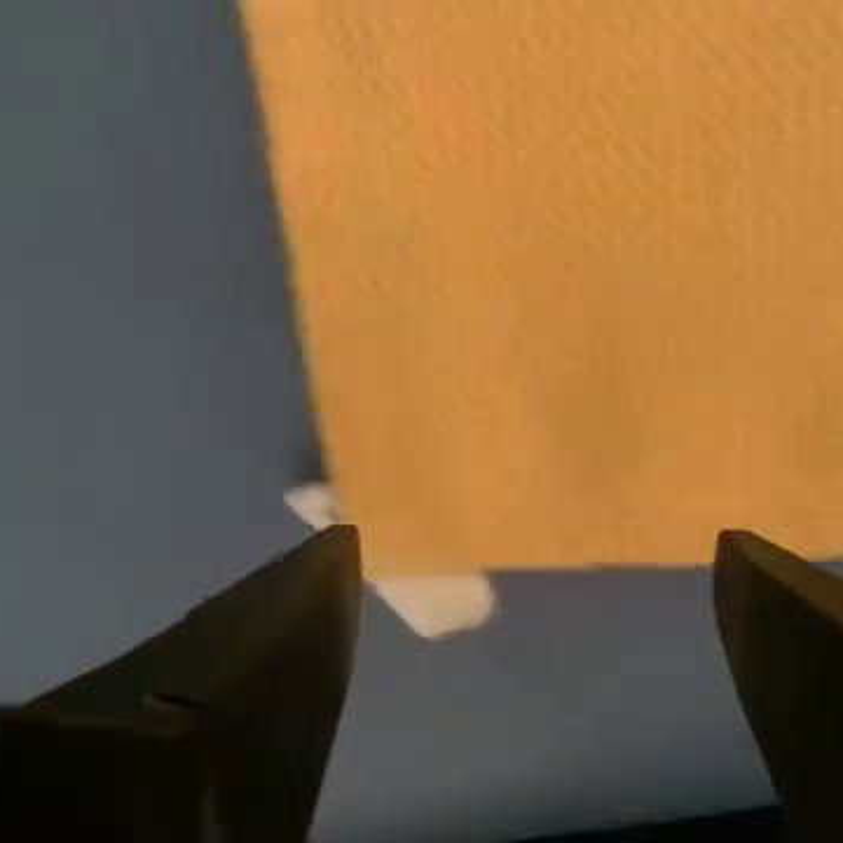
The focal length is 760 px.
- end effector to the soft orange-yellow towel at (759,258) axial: 3.7 cm.
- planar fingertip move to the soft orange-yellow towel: Right 3.9 cm, then up 3.7 cm.
